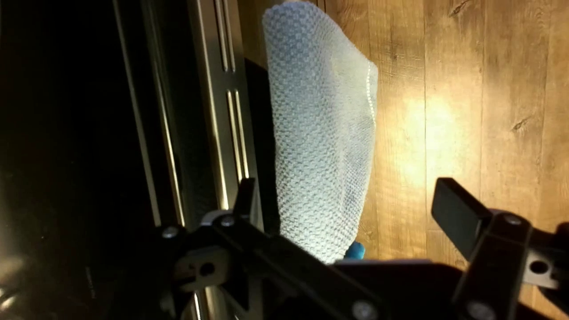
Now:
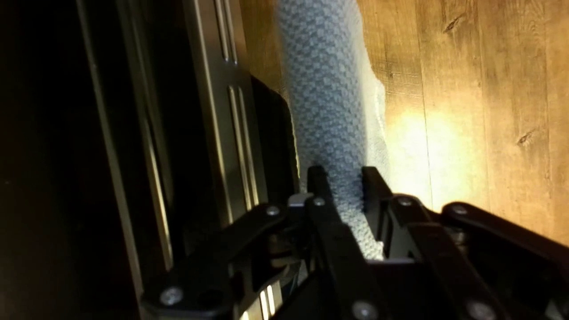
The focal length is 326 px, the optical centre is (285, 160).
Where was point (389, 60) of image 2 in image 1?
[394, 42]
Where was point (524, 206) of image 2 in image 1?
[513, 189]
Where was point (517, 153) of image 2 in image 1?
[510, 139]
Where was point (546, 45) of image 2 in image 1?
[550, 33]
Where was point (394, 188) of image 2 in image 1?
[390, 166]
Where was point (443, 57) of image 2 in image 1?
[447, 41]
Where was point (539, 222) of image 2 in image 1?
[525, 205]
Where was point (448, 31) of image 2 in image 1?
[454, 15]
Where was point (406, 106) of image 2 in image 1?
[407, 88]
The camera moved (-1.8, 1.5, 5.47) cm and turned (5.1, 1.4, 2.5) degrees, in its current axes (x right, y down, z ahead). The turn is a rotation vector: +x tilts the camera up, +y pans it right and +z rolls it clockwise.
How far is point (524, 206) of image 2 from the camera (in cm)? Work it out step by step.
Match in image 1: (513, 189)
Lens distortion: small
Without the rotation = (513, 189) rotated by (-5.1, -1.4, -2.5) degrees = (505, 208)
Parallax in x = 505 - 524 = -19 px
Pixels from centre = 505 - 285 = 220 px
Depth = (focal length · move right - pixels from centre · move ahead) / parallax = (326 · (-1.8) - 220 · 5.47) / (-19) = (-586.8 - 1203.4) / (-19) = -1790.2 / (-19) = 94.2 cm
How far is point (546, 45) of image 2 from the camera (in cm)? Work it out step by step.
Match in image 1: (550, 33)
Lens distortion: small
Without the rotation = (550, 33) rotated by (-5.1, -1.4, -2.5) degrees = (524, 57)
Parallax in x = 524 - 546 = -22 px
Pixels from centre = 524 - 285 = 239 px
Depth = (focal length · move right - pixels from centre · move ahead) / parallax = (326 · (-1.8) - 239 · 5.47) / (-22) = (-586.8 - 1307.33) / (-22) = -1894.13 / (-22) = 86.1 cm
